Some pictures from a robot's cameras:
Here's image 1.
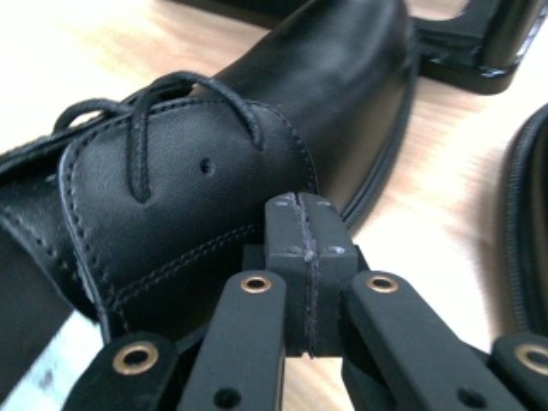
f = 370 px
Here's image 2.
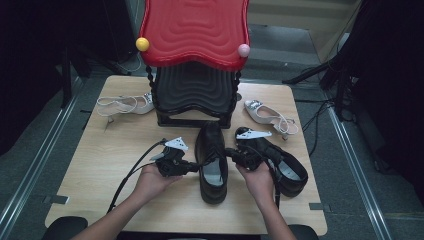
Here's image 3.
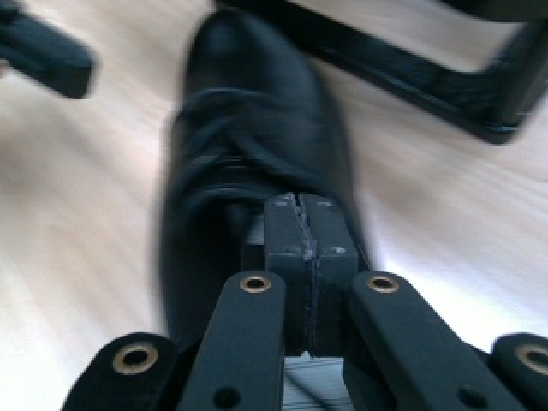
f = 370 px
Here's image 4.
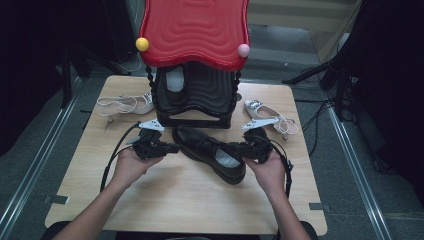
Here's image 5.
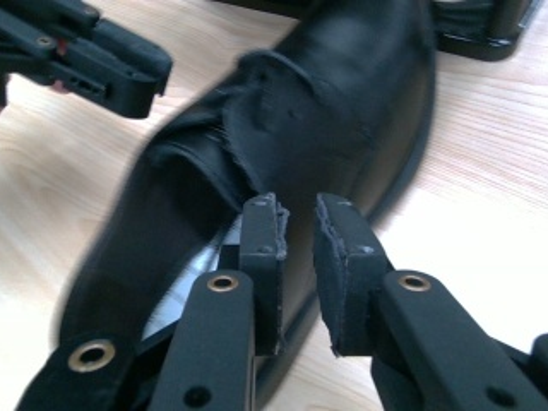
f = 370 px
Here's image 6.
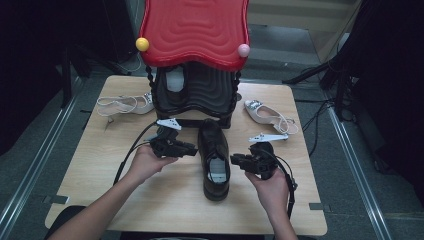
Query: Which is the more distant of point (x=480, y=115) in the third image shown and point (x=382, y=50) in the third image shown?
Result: point (x=382, y=50) in the third image shown
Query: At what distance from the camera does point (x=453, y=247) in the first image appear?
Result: 16.0 centimeters
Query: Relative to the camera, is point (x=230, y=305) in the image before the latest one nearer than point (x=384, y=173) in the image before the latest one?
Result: yes
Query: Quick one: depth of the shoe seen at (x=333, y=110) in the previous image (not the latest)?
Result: 16.1 centimeters
